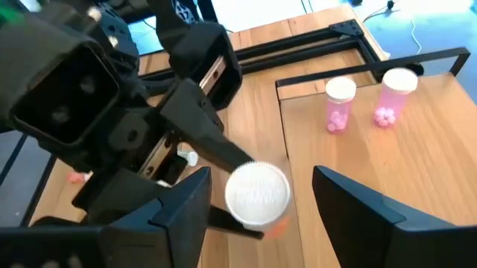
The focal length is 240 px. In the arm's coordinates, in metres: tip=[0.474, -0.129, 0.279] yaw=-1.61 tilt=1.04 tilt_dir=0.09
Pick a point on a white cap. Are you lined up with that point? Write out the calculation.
White cap: pixel (258, 194)
Going straight down, the gripper lands at: (266, 175)
Offset right in the picture ≈ -0.003 m
Offset up in the picture ≈ -0.011 m
Picture right, in the arm's axes = (cos(yaw), sin(yaw)) = (cos(-1.61), sin(-1.61)) = (-0.039, -0.999)
Picture up, in the arm's axes = (-sin(yaw), cos(yaw)) = (0.999, -0.039)
Move = offset right * picture right + offset up * picture up = -0.003 * (-0.039, -0.999) + (-0.011) * (0.999, -0.039) = (-0.011, 0.003) m
Target = tip + move = (0.474, -0.129) + (-0.011, 0.003) = (0.463, -0.126) m
Distance to move = sqrt((-0.011)^2 + 0.003^2) = 0.011 m
Lined up (within 0.02 m)? 0.011 < 0.02, so yes
